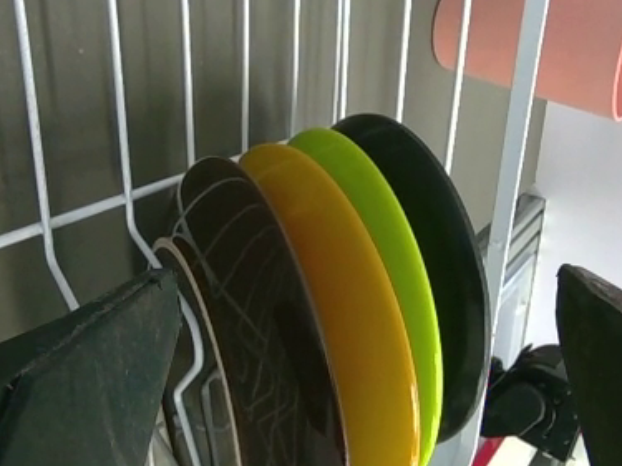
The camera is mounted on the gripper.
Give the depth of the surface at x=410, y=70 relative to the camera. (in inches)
16.5in.
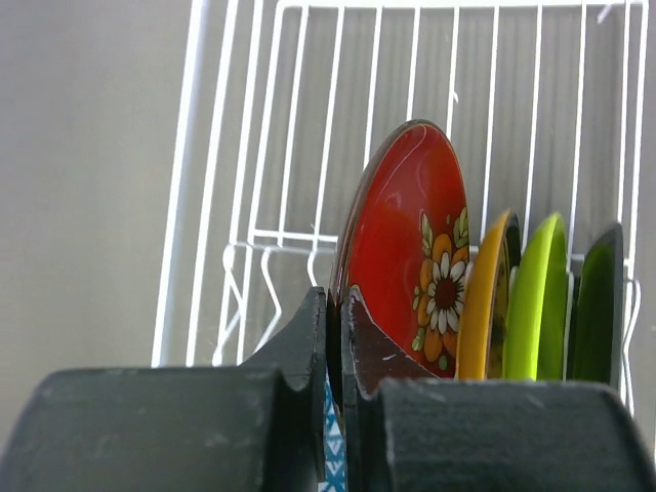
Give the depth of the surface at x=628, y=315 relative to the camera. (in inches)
11.2in.
